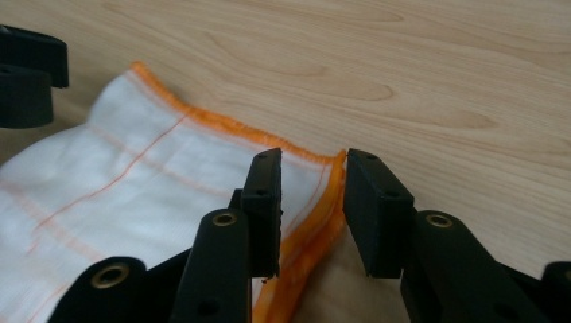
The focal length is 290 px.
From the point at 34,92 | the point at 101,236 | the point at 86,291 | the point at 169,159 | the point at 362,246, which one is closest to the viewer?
the point at 86,291

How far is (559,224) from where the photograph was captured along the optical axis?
0.385 feet

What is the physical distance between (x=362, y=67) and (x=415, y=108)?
0.133 ft

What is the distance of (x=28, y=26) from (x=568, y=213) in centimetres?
39.0

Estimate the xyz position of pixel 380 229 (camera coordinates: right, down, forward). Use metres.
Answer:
(0.024, 0.017, 0.072)

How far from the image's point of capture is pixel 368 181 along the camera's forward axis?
7.8cm

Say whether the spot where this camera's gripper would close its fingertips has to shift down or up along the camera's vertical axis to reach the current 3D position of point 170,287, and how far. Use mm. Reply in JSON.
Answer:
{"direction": "down", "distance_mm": 18}

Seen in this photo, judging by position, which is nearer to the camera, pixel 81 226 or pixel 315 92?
pixel 81 226

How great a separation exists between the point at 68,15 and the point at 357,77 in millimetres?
259

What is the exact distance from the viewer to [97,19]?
24.3 cm

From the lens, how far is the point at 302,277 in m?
0.12

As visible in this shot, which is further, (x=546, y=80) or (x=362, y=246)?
(x=546, y=80)

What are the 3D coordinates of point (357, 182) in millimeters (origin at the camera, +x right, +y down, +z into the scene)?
(22, 6, 86)

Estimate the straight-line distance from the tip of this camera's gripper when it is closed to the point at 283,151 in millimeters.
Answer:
42

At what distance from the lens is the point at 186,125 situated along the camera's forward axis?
164 mm

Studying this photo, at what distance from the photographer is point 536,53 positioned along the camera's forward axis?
0.16 metres

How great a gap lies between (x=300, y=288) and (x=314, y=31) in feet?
0.52

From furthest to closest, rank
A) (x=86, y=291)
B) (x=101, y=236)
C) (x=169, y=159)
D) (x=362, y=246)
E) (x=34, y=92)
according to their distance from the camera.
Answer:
(x=169, y=159) → (x=101, y=236) → (x=34, y=92) → (x=362, y=246) → (x=86, y=291)

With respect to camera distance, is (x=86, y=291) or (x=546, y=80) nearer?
(x=86, y=291)

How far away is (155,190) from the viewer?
0.15m

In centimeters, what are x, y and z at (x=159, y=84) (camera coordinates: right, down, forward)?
(-7.7, -4.8, 17.9)

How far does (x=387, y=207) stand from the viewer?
70mm

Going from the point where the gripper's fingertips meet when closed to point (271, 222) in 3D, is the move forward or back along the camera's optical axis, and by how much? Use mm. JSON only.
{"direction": "back", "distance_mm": 39}

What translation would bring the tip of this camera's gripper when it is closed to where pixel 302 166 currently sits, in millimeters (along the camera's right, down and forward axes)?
(0, -6, 27)

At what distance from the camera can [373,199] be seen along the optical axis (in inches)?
2.88

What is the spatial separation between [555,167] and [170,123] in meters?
0.19

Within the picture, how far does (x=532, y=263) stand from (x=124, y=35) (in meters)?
0.28
